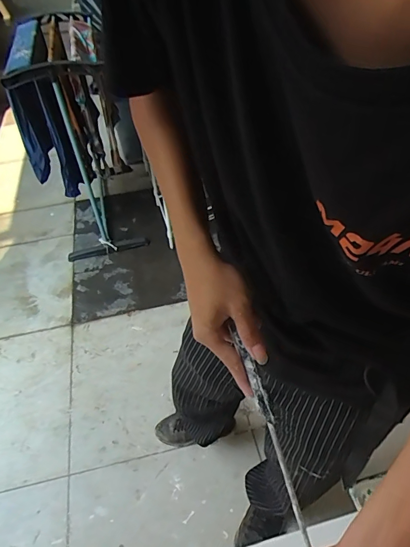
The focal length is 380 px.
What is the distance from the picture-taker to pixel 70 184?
1739mm

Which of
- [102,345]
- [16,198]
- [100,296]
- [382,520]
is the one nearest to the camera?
[382,520]

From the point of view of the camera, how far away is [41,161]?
166.0 centimetres

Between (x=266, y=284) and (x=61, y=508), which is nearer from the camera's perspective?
(x=266, y=284)

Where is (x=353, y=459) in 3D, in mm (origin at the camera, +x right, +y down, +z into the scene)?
(216, 272, 554)

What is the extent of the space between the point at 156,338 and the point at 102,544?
0.708m

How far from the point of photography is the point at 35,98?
57.74 inches

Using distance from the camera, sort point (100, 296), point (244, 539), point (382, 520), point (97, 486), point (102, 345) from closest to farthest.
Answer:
point (382, 520)
point (244, 539)
point (97, 486)
point (102, 345)
point (100, 296)

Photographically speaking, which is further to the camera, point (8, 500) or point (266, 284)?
point (8, 500)

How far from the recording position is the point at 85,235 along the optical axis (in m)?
2.025

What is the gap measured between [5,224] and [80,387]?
49.93 inches

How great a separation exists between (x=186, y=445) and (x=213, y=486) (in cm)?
15.0

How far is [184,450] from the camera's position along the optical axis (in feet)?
4.122

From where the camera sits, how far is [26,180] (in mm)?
2536

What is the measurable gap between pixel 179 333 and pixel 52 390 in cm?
52.7

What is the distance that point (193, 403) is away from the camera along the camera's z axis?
0.872 m

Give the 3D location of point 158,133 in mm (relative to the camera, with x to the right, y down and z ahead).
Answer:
(-49, -146, 396)

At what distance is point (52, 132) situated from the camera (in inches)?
62.27

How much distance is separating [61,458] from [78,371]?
33.3 cm

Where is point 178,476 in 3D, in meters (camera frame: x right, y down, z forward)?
(-0.083, 0.644, 1.203)

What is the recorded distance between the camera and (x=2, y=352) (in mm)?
1555

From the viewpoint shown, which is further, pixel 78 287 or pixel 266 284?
pixel 78 287

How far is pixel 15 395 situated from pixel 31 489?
35.2cm
